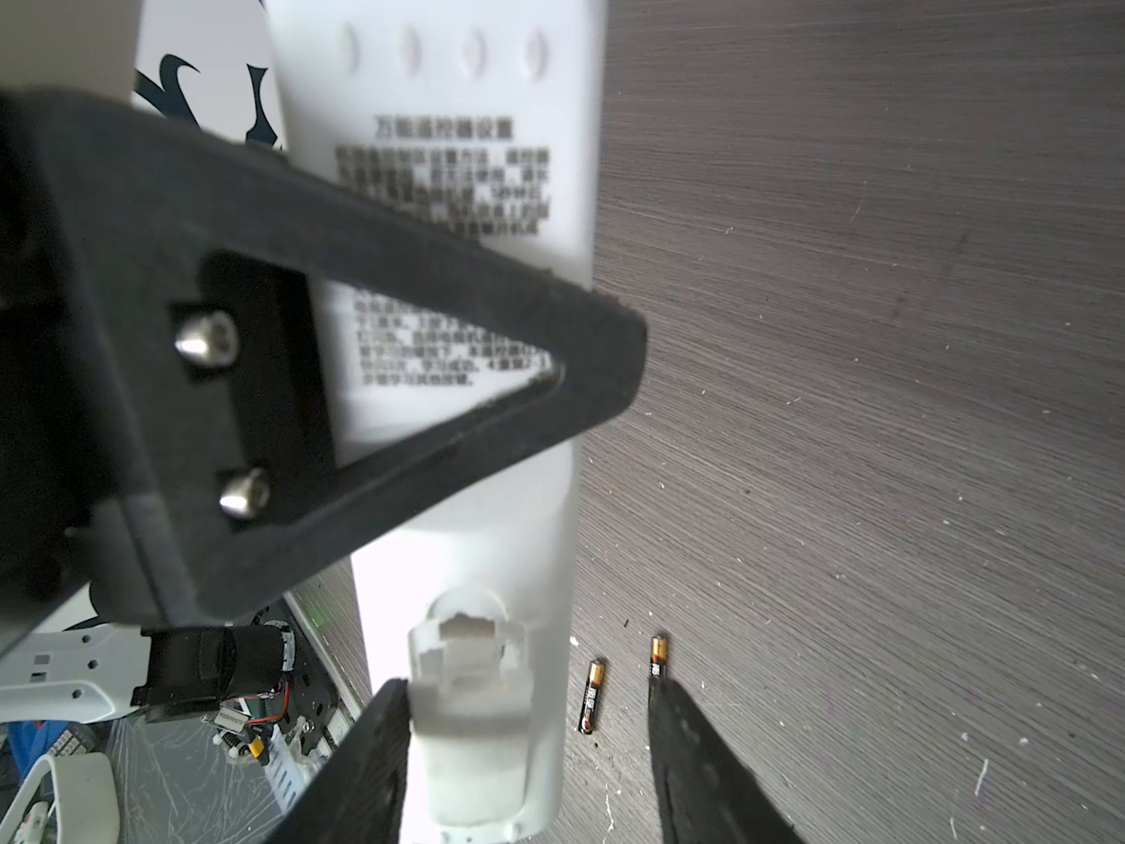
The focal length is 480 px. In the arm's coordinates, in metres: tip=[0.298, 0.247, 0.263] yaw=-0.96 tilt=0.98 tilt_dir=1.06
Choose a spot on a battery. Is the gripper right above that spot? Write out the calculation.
Battery: pixel (599, 665)
Where the gripper would land: (531, 702)
Offset right in the image: about -0.103 m (measured in the arm's xy plane; from this camera angle, the point appears right of the landing spot)
Offset up in the image: about -0.010 m (measured in the arm's xy plane; from this camera angle, the point appears above the landing spot)
Image right, in the arm's axes = (cos(yaw), sin(yaw)) = (cos(-0.96), sin(-0.96)) = (0.574, -0.819)
Image up, in the arm's axes = (-sin(yaw), cos(yaw)) = (0.819, 0.574)
Move = offset right * image right + offset up * image up = -0.103 * (0.574, -0.819) + (-0.010) * (0.819, 0.574) = (-0.067, 0.079) m
Target = tip + move = (0.298, 0.247) + (-0.067, 0.079) = (0.231, 0.326) m
Distance to move = sqrt((-0.067)^2 + 0.079^2) = 0.104 m
Lined up (within 0.02 m)? 0.104 >= 0.02, so no
